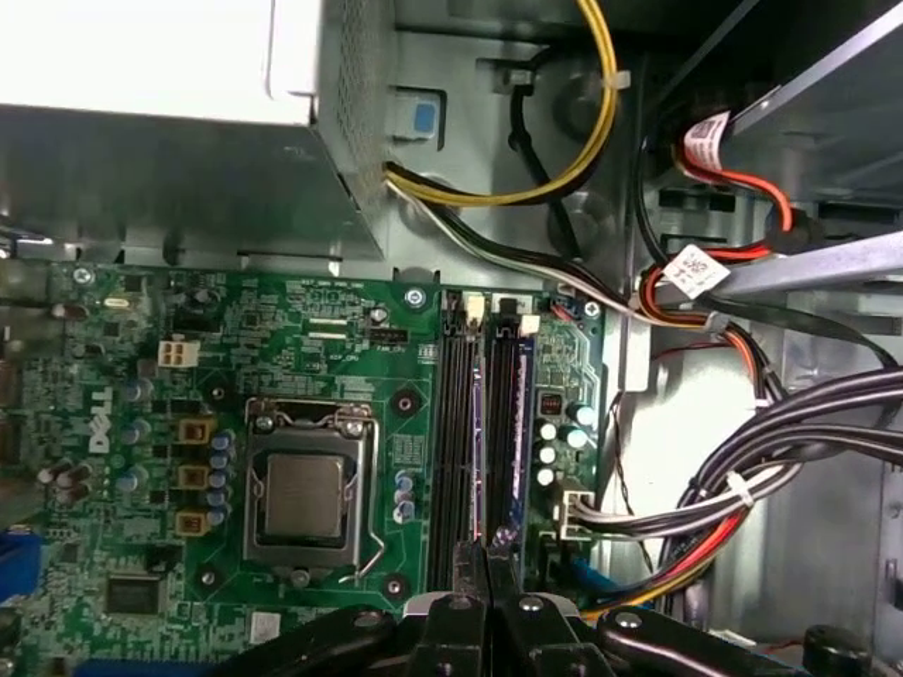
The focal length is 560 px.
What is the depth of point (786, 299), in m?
0.170
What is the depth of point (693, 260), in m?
0.155
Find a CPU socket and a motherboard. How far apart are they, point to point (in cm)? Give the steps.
CPU socket: at (312, 450), depth ≈ 22.2 cm
Motherboard: at (258, 452), depth ≈ 22.1 cm
Gap in the image plane ≈ 2.1 cm
Depth gap = 22.2 − 22.1 = 0.1 cm
Total distance = √(gap in the image plane² + depth gap²) = √(2.1² + 0.1²) = 2.1 cm
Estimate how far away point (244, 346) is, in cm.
22.6
